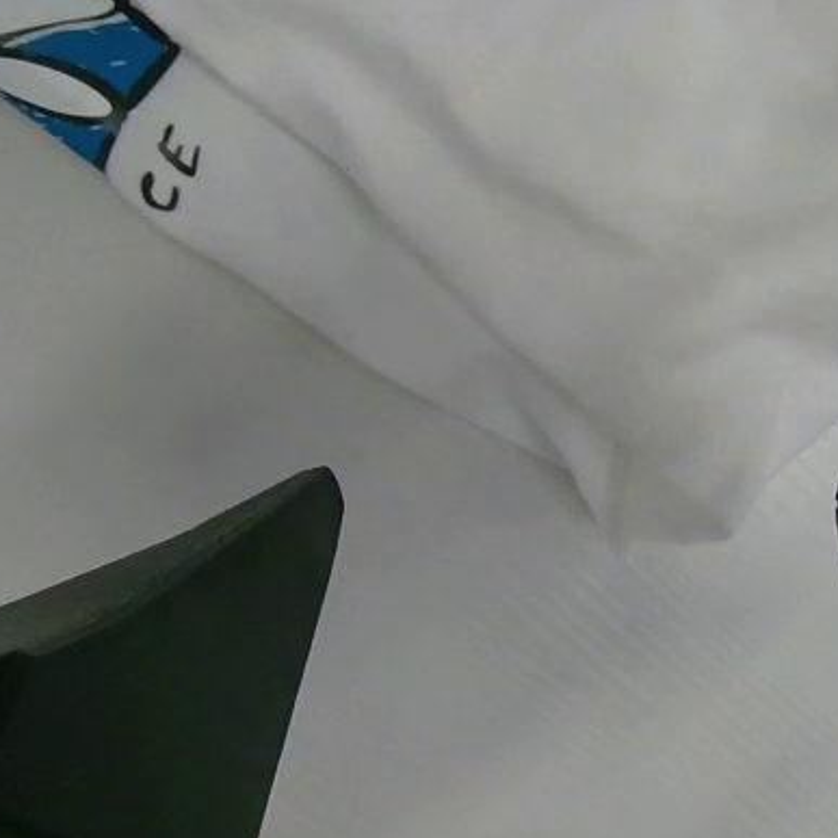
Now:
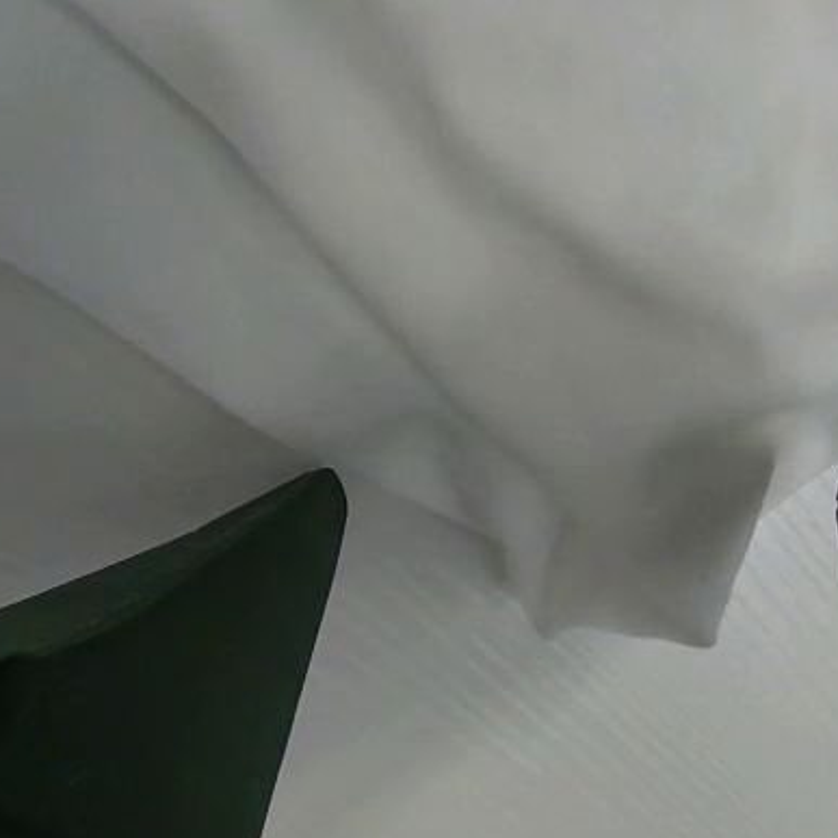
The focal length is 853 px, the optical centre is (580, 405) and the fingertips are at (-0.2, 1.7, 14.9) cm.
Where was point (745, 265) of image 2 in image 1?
[707, 210]
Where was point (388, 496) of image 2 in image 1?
[486, 436]
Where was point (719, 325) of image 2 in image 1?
[690, 262]
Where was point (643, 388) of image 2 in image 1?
[642, 321]
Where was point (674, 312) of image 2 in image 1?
[651, 255]
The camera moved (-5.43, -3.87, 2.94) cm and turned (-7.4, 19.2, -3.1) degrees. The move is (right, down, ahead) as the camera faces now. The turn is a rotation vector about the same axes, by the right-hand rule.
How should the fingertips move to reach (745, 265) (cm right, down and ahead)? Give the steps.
Same point in image 1: (707, 210)
Lens distortion: small
With the camera's turn undone = (707, 210) rotated by (7.4, -19.2, 3.1) degrees = (431, 87)
Shift in x = 431 − 745 = -314 px
Pixels from centre = 431 − 580 = -149 px
Depth = (focal length × move right − pixels from centre × move ahead) ÷ shift = (853 × (-5.43) − (-149) × 2.94) ÷ (-314) = (-4631.79 − (-438.06)) ÷ (-314) = -4193.73 ÷ (-314) = 13.4 cm
Right of the camera = (x − centre x) × depth ÷ focal length = (745 − 580) × 13.4 ÷ 853 = 2.6 cm
Down from the camera = (y − centre y) × depth ÷ focal length = (265 − 405) × 13.4 ÷ 853 = -2.2 cm
Offset = (right, down, depth) − fingertips = (2.6, -2.2, 13.4) − (-0.2, 1.7, 14.9) = (2.8, -3.9, -1.5) cm
Is that point where the fingertips would close? no
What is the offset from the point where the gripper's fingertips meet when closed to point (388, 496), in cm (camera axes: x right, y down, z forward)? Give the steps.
Same point in image 1: (486, 436)
Lens distortion: small
With the camera's turn undone = (486, 436) rotated by (7.4, -19.2, 3.1) degrees = (173, 308)
Shift in x = 173 − 388 = -215 px
Pixels from centre = 173 − 580 = -407 px
Depth = (focal length × move right − pixels from centre × move ahead) ÷ shift = (853 × (-5.43) − (-407) × 2.94) ÷ (-215) = (-4631.79 − (-1196.58)) ÷ (-215) = -3435.21 ÷ (-215) = 16.0 cm
Right of the camera = (x − centre x) × depth ÷ focal length = (388 − 580) × 16.0 ÷ 853 = -3.6 cm
Down from the camera = (y − centre y) × depth ÷ focal length = (496 − 405) × 16.0 ÷ 853 = 1.7 cm
Offset = (right, down, depth) − fingertips = (-3.6, 1.7, 16.0) − (-0.2, 1.7, 14.9) = (-3.4, 0.0, 1.1) cm
Is that point where the fingertips would close? maybe
